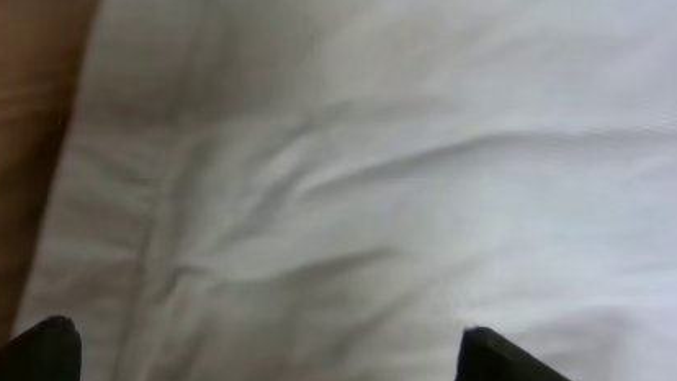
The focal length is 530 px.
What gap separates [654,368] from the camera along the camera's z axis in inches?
7.94

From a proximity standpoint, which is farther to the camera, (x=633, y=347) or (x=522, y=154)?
(x=633, y=347)

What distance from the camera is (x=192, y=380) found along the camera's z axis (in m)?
0.173

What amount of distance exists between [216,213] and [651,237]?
0.467 feet

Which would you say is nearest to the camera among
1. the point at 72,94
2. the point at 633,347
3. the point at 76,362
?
the point at 76,362

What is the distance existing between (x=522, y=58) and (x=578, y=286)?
79 mm

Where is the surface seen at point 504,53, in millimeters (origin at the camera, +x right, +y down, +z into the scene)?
(49, -41, 164)

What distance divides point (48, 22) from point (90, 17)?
0.040ft

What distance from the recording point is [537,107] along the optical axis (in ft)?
0.558

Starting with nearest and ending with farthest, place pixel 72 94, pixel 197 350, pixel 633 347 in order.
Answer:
pixel 72 94 → pixel 197 350 → pixel 633 347

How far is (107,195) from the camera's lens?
153 mm

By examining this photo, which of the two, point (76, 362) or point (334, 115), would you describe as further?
point (334, 115)

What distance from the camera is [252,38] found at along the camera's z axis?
14.9 cm

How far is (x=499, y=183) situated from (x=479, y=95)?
2.9cm

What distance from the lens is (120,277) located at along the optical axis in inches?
6.29

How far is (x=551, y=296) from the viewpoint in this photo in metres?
0.188

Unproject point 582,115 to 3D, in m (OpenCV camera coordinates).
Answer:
(0.075, -0.024, 0.173)

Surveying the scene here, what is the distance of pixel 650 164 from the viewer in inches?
7.15

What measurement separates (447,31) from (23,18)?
0.122 metres

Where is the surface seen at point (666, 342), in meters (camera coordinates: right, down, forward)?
(0.111, 0.052, 0.200)

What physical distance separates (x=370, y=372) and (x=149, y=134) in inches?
4.17

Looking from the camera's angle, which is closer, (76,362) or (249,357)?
(76,362)

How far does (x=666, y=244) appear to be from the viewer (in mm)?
190
